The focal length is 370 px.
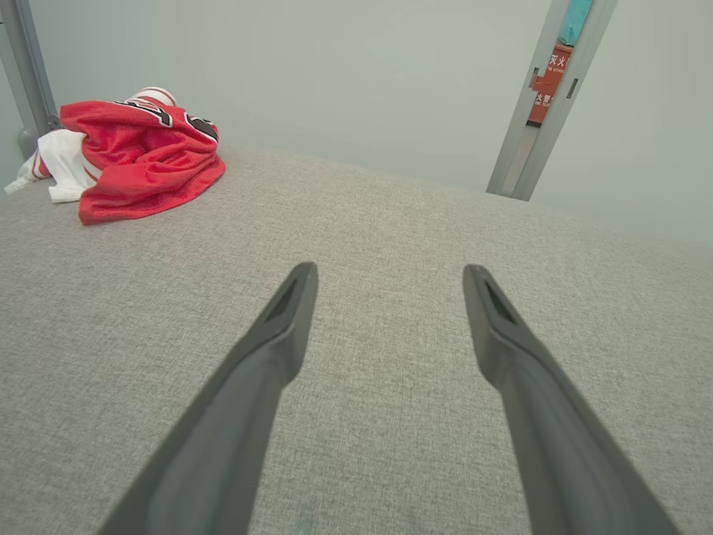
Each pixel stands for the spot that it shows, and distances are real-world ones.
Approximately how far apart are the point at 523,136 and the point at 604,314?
533mm

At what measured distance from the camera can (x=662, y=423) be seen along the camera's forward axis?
20.9 centimetres

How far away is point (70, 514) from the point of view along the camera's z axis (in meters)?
0.160

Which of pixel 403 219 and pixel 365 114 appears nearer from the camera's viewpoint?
pixel 403 219

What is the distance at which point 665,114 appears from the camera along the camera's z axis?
24.19 inches

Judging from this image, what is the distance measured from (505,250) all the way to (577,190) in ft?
1.754

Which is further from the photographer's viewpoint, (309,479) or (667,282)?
(667,282)

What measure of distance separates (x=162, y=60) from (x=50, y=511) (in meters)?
0.790

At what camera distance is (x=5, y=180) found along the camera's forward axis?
0.678 m

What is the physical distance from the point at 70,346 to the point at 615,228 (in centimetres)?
53.7

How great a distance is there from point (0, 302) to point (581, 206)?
89.0cm

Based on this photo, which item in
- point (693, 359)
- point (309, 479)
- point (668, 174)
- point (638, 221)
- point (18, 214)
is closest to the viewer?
point (309, 479)

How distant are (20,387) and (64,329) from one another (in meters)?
0.038

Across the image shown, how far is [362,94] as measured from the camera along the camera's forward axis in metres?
0.688

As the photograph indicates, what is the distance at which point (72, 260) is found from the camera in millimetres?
265

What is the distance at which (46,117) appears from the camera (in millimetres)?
730

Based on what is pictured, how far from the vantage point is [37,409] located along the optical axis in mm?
187

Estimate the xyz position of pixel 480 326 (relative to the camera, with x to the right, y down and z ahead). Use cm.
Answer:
(3.0, 1.4, 8.5)

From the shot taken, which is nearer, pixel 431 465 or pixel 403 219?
pixel 431 465

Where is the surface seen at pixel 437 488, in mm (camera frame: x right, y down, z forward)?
(40, 109, 177)

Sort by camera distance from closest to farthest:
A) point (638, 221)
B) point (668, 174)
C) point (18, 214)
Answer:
point (18, 214) < point (668, 174) < point (638, 221)

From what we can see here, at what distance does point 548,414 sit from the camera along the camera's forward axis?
0.061 meters

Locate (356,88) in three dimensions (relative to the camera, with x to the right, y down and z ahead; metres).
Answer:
(0.000, -0.345, 0.684)
